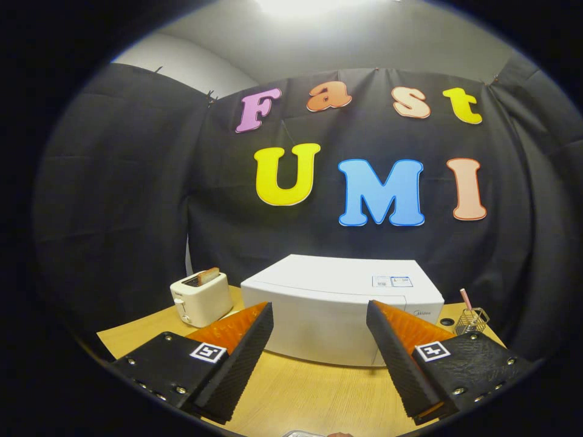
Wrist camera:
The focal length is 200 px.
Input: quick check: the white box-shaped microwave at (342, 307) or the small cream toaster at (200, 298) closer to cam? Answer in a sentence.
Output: Looking at the white box-shaped microwave at (342, 307) and the small cream toaster at (200, 298), what sits nearer the lens is the white box-shaped microwave.
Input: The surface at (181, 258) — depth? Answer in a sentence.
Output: The surface at (181, 258) appears at a camera distance of 39.5 in.
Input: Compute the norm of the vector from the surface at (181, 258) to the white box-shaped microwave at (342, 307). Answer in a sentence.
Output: The Euclidean distance from the surface at (181, 258) to the white box-shaped microwave at (342, 307) measures 40.2 in.
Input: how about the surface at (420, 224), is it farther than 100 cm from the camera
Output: no
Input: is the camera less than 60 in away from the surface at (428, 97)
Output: yes
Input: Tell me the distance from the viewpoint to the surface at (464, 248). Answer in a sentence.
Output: Relative to the camera, the surface at (464, 248) sits at a depth of 21.6 in.
